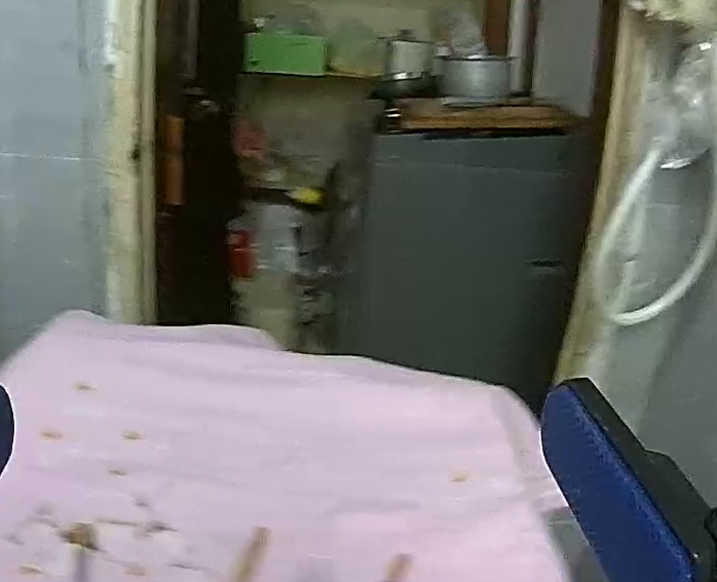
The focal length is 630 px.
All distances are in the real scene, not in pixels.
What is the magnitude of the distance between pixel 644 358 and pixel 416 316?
0.511m

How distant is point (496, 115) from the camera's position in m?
1.220

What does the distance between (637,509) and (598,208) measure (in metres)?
0.887

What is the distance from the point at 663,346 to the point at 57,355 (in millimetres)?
859

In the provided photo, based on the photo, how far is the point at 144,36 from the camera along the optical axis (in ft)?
2.559

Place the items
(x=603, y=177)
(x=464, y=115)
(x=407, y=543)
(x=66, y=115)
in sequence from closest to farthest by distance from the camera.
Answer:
(x=407, y=543), (x=66, y=115), (x=603, y=177), (x=464, y=115)

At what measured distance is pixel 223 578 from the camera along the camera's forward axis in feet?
1.248

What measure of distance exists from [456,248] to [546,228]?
0.199m

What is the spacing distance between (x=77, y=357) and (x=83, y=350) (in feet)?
0.043

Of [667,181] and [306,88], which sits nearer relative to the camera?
[667,181]

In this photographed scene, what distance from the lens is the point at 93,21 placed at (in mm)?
737

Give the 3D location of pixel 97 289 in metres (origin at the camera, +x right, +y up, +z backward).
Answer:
(-0.392, -0.005, -0.897)

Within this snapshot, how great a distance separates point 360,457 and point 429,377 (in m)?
0.141

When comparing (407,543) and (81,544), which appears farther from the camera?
(407,543)

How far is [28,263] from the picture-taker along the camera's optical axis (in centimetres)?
87.3

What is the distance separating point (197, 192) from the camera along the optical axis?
1.639 m

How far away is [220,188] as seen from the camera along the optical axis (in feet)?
5.379

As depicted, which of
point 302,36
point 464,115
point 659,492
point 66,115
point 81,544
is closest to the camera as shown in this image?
point 659,492

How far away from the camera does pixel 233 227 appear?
1.786 m

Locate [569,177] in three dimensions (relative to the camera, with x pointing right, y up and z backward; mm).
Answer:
(439, 221, -1236)

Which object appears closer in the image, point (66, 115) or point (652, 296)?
point (66, 115)

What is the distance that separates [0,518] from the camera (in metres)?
0.380

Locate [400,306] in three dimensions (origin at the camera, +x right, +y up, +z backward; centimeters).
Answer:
(8.6, -3.2, -130.2)
